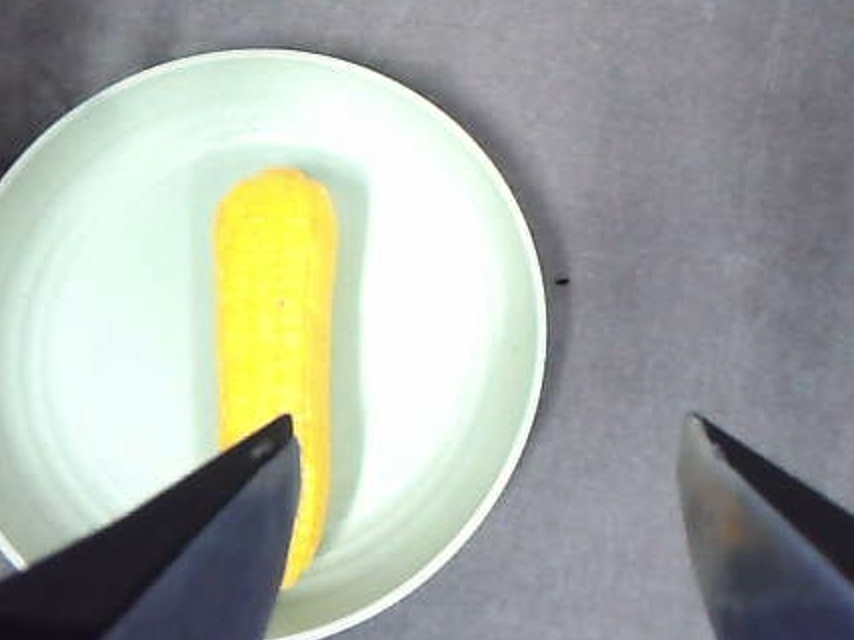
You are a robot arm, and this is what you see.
If the gripper was sweeping leftward in the camera view to line up with the corn and stopped now, which describes its error, overshot or stopped short?
stopped short
Going by the picture, should the corn be shifted left or right to make it more off-centre?
left
